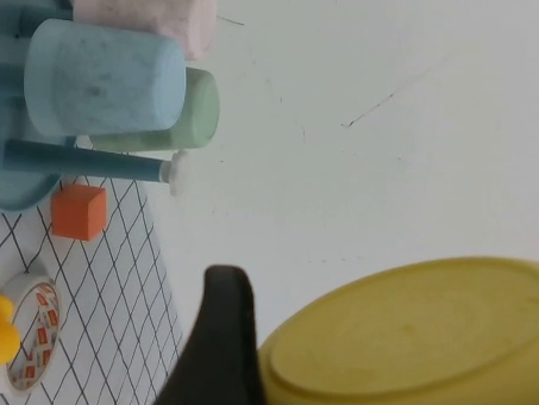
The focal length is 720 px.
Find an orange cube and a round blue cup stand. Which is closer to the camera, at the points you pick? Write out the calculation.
Orange cube: at (77, 205), depth ≈ 56.9 cm
Round blue cup stand: at (12, 163), depth ≈ 49.7 cm
Comparison: 49.7 < 56.9
Closer: round blue cup stand
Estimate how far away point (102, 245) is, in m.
0.680
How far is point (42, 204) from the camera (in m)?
0.560
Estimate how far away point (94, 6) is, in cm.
46.5
